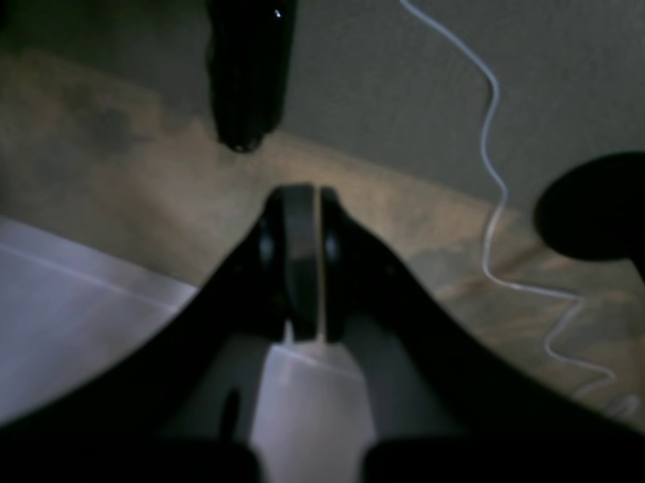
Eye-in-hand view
(1) How far off is the surface at (435,188) from whoever took this picture?
1) 102.8 cm
2) 58.0 cm
Solution: 2) 58.0 cm
(2) Checking: how far is the surface at (412,23) from my camera right now?
1) 210.5 cm
2) 95.8 cm
3) 19.9 cm
4) 43.6 cm
Solution: 4) 43.6 cm
(3) How far away does the surface at (340,169) sit from the point where this was shot?
1) 16.3 cm
2) 59.4 cm
3) 113.5 cm
4) 31.1 cm
Solution: 2) 59.4 cm
(4) Distance from the surface at (582,152) to the surface at (607,47)?
1) 45.9 cm
2) 7.0 cm
3) 13.1 cm
4) 24.5 cm
Solution: 3) 13.1 cm
